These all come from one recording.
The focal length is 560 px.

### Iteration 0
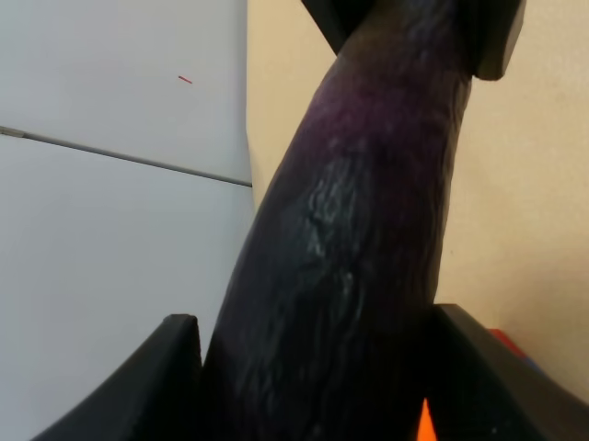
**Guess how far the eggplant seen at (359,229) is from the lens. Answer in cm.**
About 9.3 cm

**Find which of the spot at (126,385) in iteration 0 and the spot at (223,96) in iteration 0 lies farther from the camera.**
The spot at (223,96) in iteration 0


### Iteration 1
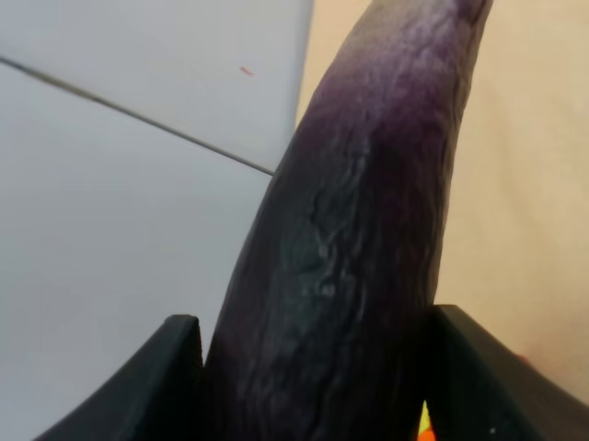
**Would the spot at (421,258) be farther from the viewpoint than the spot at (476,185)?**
No


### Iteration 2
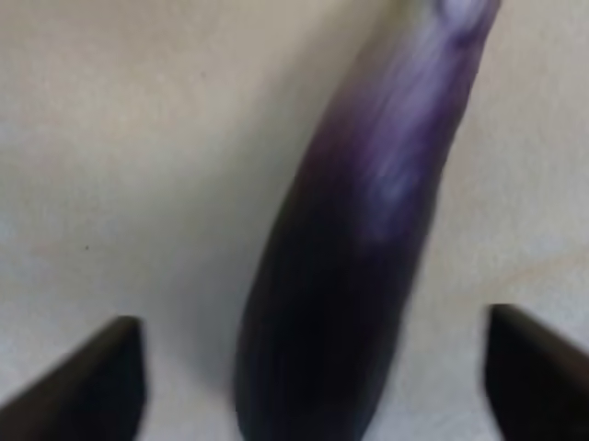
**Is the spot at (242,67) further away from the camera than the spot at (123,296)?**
No

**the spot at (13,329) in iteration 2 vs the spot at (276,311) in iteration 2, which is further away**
The spot at (13,329) in iteration 2

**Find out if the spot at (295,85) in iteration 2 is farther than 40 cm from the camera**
No

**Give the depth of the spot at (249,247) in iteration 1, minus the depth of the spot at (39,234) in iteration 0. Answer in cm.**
-26.0 cm

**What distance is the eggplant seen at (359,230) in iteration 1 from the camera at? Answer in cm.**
About 9.4 cm

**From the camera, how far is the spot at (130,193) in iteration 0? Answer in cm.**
About 39.9 cm

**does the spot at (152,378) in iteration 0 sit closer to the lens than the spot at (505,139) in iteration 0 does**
Yes

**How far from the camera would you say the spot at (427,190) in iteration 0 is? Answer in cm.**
About 10.1 cm

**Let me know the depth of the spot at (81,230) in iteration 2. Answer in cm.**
About 18.8 cm

